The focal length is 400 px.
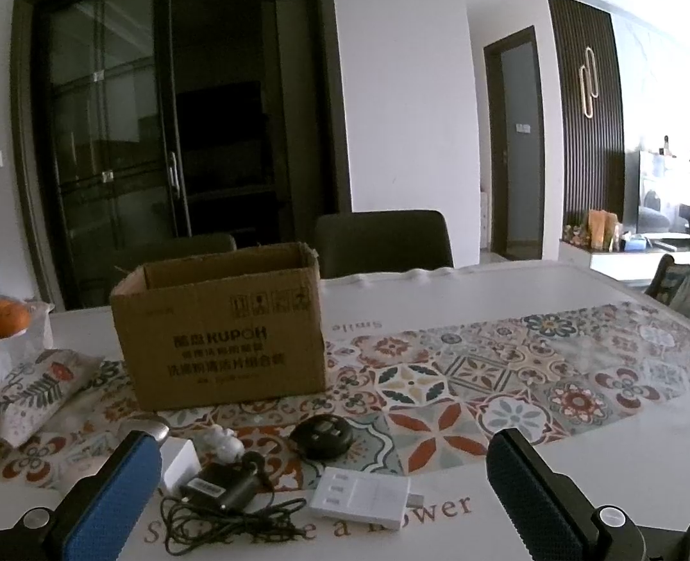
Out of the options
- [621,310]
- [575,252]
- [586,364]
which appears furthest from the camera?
[575,252]

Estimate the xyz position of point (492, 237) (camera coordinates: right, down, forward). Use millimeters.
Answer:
(1492, -457, 3795)

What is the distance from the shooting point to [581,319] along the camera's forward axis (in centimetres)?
59.8

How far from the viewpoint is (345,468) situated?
0.331 meters

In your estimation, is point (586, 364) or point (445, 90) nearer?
point (586, 364)

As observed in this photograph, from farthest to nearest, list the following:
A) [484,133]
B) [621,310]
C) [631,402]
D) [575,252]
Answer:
[484,133] > [575,252] > [621,310] > [631,402]

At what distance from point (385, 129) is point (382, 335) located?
122.6 centimetres

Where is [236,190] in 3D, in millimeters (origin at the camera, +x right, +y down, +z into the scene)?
(-496, -424, 1752)

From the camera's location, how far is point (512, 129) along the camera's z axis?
11.114ft

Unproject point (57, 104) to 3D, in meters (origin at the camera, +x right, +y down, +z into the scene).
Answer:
(-1.368, -0.904, 1.409)

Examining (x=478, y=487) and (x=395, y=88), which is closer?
(x=478, y=487)

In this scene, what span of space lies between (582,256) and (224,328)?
2672 mm

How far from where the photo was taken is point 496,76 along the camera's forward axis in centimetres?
332.8

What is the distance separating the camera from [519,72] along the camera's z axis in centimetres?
301.2

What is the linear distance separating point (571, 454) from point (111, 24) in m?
2.186

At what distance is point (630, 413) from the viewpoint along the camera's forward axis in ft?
1.150

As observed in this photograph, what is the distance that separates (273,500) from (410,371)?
0.252 m

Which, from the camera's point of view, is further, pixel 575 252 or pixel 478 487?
pixel 575 252

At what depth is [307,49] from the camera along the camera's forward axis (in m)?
1.656

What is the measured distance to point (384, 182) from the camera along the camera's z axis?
1.648m

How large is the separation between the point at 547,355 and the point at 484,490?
274 millimetres

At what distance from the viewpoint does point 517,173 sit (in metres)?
3.424

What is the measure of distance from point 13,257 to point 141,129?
0.928m
